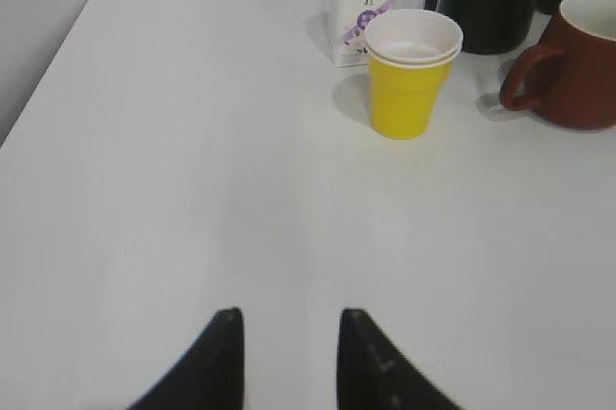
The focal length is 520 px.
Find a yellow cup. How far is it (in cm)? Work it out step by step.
Pixel: (415, 43)
Opposite edges: (413, 10), (413, 137)
Span in pixels = 137 − 10 = 127 px
Actual span ≈ 10.1 cm
Depth = focal length × actual span / span in pixels = 520 × 10.1 / 127 = 41.4 cm
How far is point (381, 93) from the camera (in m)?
0.410
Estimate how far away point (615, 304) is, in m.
0.323
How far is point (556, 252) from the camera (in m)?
0.351
